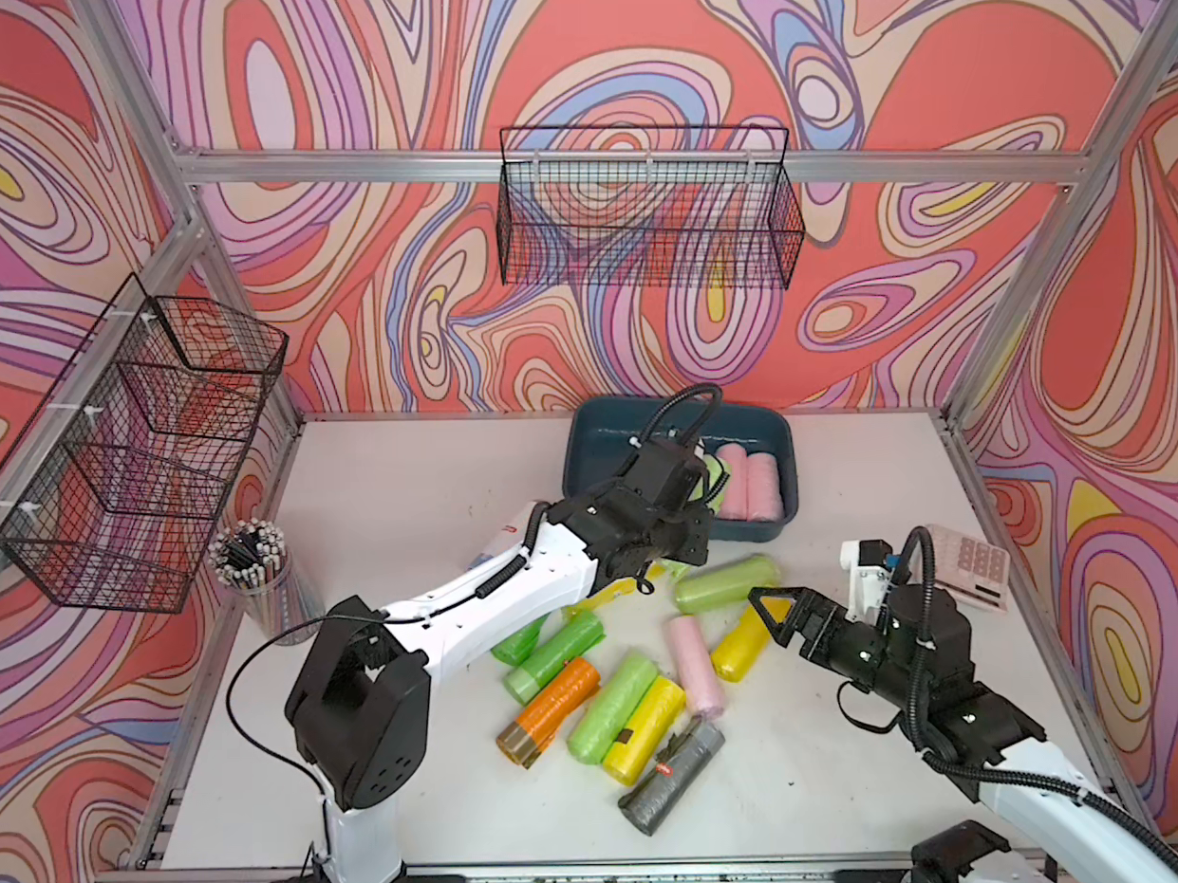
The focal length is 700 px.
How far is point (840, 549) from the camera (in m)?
0.752
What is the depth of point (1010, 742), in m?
0.569
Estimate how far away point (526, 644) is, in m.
0.915
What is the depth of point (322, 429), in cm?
123.1
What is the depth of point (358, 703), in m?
0.499
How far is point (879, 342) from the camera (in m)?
1.154
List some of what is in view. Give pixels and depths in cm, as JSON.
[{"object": "pink roll", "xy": [763, 497], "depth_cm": 106.6}, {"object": "grey trash bag roll", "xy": [658, 796], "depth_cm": 79.4}, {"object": "clear cup of pencils", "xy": [251, 554], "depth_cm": 86.9}, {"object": "green roll beside yellow", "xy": [625, 689], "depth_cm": 86.8}, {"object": "orange trash bag roll", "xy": [576, 683], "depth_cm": 87.7}, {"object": "yellow roll", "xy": [629, 761], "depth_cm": 82.2}]
